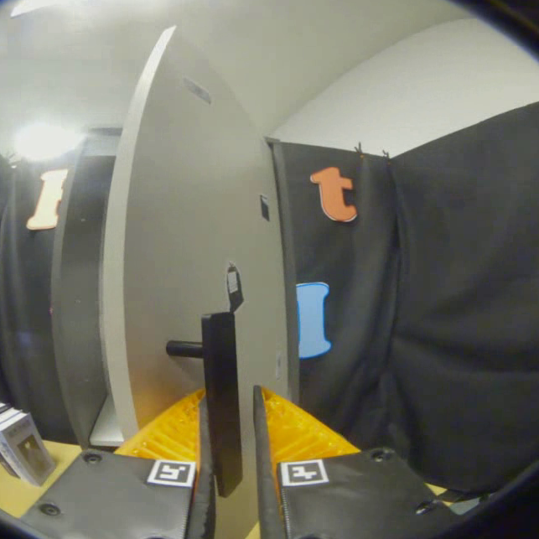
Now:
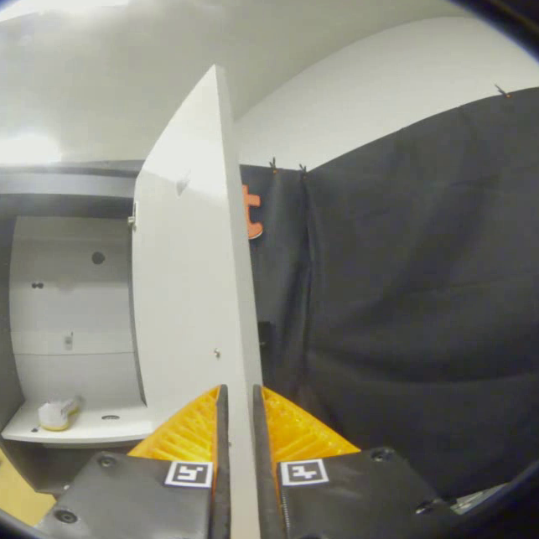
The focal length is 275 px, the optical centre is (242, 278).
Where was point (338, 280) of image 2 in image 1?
[427, 268]
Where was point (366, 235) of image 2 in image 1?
[455, 223]
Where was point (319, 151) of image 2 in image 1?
[401, 139]
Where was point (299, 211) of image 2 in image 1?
[388, 197]
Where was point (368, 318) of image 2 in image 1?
[455, 307]
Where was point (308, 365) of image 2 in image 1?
[391, 353]
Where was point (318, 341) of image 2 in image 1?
[405, 329]
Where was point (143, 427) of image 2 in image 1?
hidden
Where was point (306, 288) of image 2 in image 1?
[395, 275]
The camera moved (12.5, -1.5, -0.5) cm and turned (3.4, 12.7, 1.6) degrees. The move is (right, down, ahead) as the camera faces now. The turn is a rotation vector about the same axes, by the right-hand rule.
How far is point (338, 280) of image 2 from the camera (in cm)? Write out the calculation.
In image 1: (427, 268)
Lens distortion: too large to triangulate
Estimated depth ≈ 102.7 cm
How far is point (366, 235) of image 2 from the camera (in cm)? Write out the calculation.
In image 1: (455, 223)
Lens distortion: too large to triangulate
Estimated depth ≈ 94.8 cm
